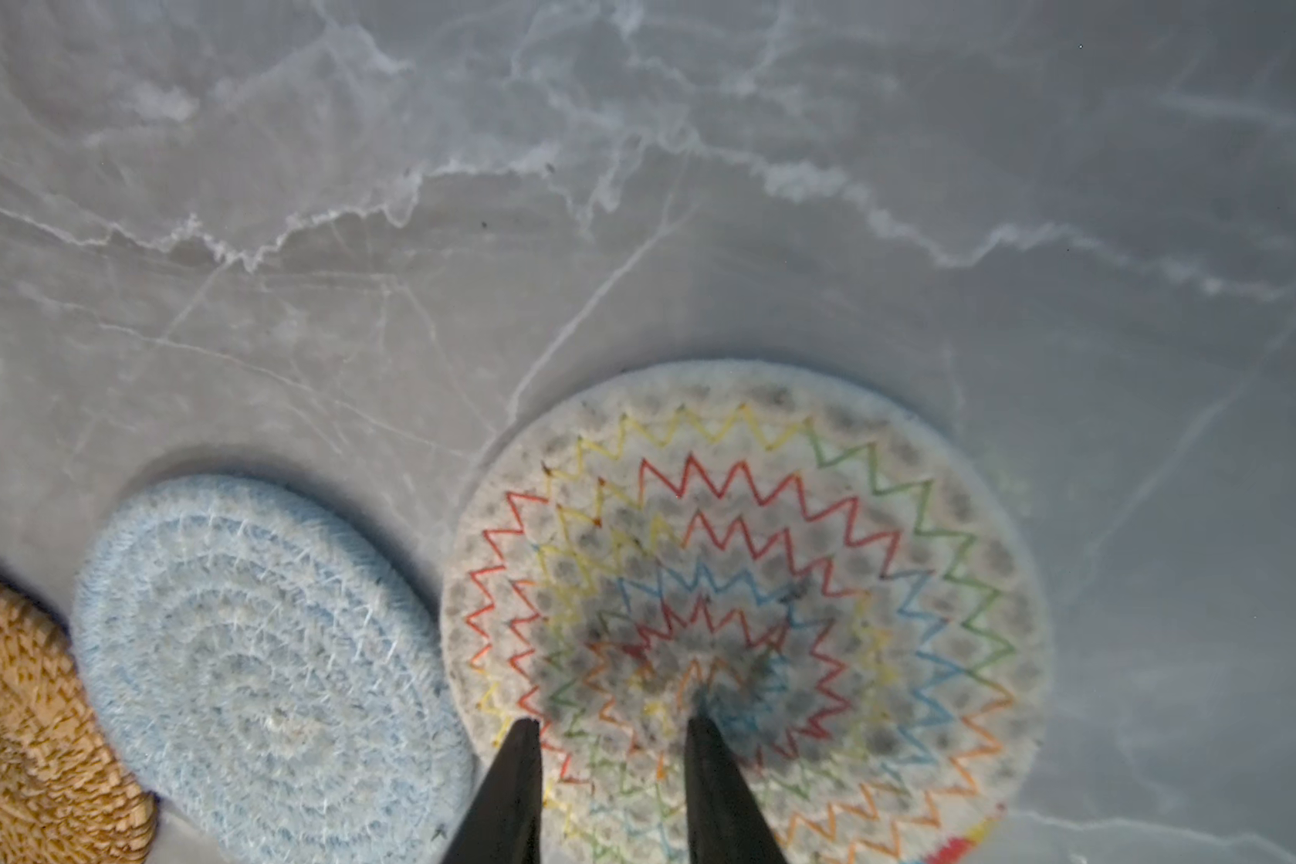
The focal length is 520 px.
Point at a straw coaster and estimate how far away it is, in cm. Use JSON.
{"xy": [733, 545], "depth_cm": 8.6}
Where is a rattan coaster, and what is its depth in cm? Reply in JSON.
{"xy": [260, 664], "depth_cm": 12.0}
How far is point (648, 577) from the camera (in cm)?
9.1
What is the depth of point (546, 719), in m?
0.104
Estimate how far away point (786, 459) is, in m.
0.081
